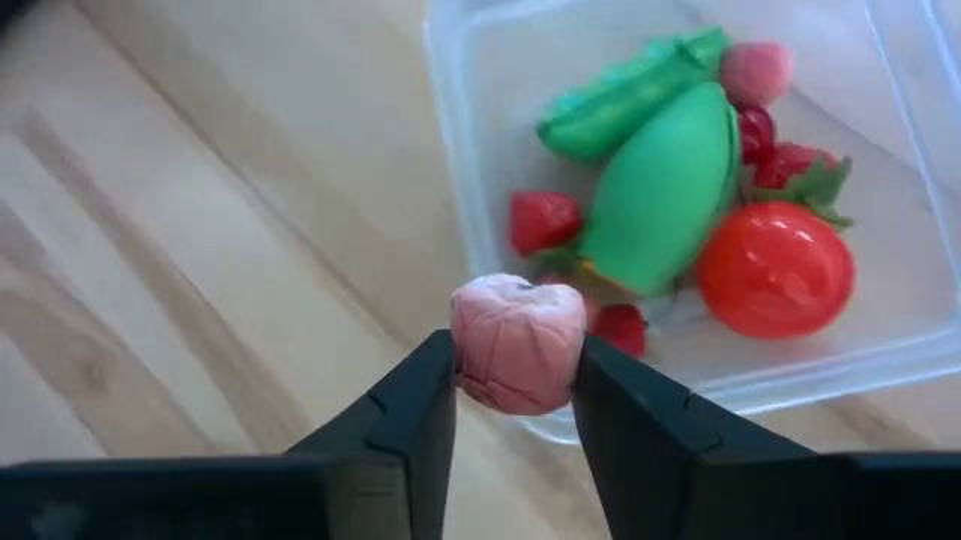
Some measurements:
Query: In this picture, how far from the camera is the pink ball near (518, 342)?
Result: About 0.09 meters.
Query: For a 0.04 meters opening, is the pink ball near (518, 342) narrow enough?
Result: Yes.
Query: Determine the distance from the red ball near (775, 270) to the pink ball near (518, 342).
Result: About 0.14 meters.
